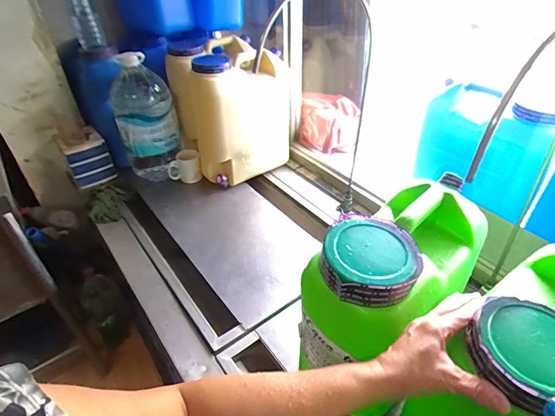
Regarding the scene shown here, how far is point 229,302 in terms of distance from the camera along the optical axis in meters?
0.93

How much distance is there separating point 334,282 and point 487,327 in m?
0.17

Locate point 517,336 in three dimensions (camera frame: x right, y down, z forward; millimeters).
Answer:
(247, 132, 373)

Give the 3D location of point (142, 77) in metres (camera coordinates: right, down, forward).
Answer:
(-0.448, -0.433, 1.221)

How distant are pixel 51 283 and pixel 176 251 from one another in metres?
0.40

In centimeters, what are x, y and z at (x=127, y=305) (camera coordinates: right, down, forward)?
(-62.9, 40.6, 154.7)

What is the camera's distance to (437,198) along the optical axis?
562mm

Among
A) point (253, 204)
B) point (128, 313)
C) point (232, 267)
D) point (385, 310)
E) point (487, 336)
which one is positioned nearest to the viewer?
point (487, 336)

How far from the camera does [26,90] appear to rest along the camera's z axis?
1.21 meters

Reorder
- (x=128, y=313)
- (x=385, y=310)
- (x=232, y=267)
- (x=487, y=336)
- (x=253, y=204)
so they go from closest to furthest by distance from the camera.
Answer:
(x=487, y=336) < (x=385, y=310) < (x=232, y=267) < (x=253, y=204) < (x=128, y=313)

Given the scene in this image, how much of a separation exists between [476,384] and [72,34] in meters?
1.48

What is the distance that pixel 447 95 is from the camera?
100.5 centimetres

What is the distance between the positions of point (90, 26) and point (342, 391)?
123.9 centimetres

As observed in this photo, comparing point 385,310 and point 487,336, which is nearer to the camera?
point 487,336

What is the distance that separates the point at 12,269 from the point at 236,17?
1142 millimetres

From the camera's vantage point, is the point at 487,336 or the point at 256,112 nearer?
the point at 487,336

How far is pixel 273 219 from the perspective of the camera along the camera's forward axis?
1.20 metres

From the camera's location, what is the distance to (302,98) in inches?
58.29

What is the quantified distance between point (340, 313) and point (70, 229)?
1458 mm

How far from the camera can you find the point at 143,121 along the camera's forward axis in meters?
1.24

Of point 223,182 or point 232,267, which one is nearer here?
point 232,267

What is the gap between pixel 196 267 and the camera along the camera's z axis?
1.07 metres

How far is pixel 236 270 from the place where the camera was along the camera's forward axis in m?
1.02
